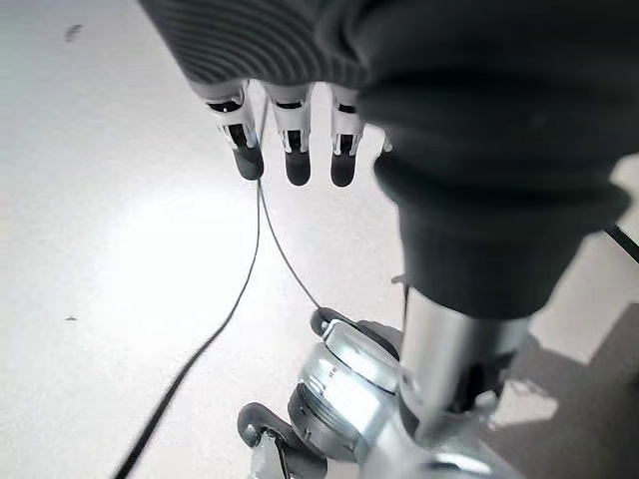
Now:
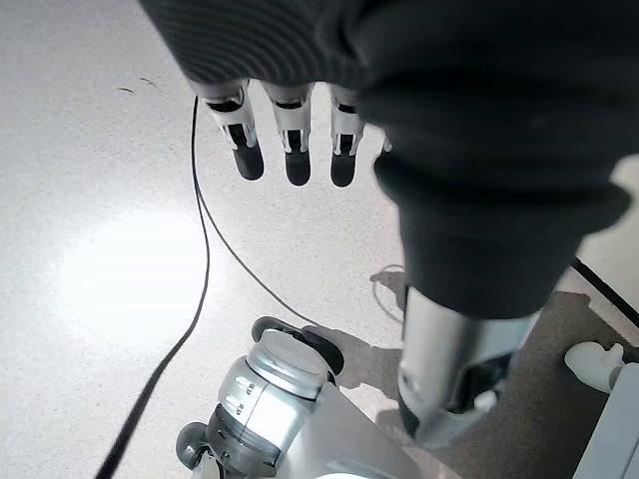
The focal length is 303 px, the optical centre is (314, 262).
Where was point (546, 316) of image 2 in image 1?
[622, 332]
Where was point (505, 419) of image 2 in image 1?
[569, 438]
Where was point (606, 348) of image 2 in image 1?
out of view
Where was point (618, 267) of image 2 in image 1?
out of view
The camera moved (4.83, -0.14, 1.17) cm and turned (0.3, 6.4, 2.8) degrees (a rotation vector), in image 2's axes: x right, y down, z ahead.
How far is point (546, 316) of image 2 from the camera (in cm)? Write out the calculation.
Same point in image 1: (622, 332)
Lens distortion: small
Without the rotation = (622, 332) rotated by (-0.3, -6.4, -2.8) degrees = (563, 314)
Shift in x = 563 - 546 = 17 px
Pixels from centre = 563 - 314 = 249 px
Depth = (focal length · move right - pixels from centre · move ahead) / shift = (303 · 4.83 - 249 · 1.17) / 17 = (1463.49 - 291.33) / 17 = 1172.16 / 17 = 69.0 cm
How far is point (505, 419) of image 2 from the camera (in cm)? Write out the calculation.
Same point in image 1: (569, 438)
Lens distortion: small
Without the rotation = (569, 438) rotated by (-0.3, -6.4, -2.8) degrees = (524, 415)
Shift in x = 524 - 505 = 19 px
Pixels from centre = 524 - 314 = 210 px
Depth = (focal length · move right - pixels from centre · move ahead) / shift = (303 · 4.83 - 210 · 1.17) / 19 = (1463.49 - 245.7) / 19 = 1217.79 / 19 = 64.1 cm
